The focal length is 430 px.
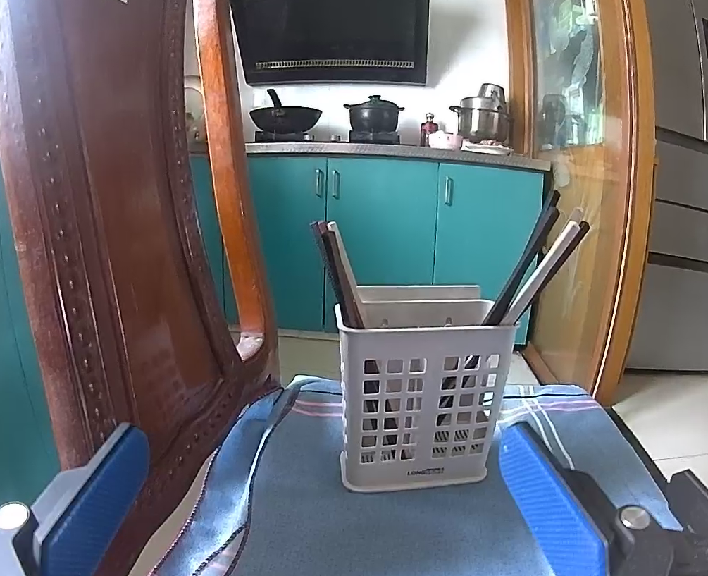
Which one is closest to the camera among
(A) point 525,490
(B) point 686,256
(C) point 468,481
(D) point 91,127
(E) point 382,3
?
(A) point 525,490

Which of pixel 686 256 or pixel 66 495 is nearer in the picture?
pixel 66 495

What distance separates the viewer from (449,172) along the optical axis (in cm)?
156.2

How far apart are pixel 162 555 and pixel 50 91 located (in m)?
0.32

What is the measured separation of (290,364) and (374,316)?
1.23 m

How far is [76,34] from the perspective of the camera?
0.18 meters

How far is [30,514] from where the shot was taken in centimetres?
5.9

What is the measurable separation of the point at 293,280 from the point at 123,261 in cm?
149.5

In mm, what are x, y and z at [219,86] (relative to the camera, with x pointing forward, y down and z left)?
(383, -201, 130)

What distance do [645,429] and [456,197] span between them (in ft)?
3.56

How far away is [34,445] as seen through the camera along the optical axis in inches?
26.08

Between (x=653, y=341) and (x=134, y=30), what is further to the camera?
(x=653, y=341)

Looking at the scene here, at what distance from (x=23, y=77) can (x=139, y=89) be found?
0.11 metres

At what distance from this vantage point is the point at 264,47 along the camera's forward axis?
71.95 inches

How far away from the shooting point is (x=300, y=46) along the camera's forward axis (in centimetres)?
181.6

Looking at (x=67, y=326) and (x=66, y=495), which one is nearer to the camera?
(x=66, y=495)

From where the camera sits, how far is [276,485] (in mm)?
341

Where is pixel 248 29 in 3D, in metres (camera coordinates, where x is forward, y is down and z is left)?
(1.754, -1.229, 0.476)

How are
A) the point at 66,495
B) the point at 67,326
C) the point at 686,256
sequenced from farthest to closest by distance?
the point at 686,256 → the point at 67,326 → the point at 66,495

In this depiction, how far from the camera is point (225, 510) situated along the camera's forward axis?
31.1 cm

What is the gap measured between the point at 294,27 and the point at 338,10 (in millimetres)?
222

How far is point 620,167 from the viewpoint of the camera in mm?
996

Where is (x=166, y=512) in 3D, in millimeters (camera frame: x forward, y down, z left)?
(233, 144, 119)
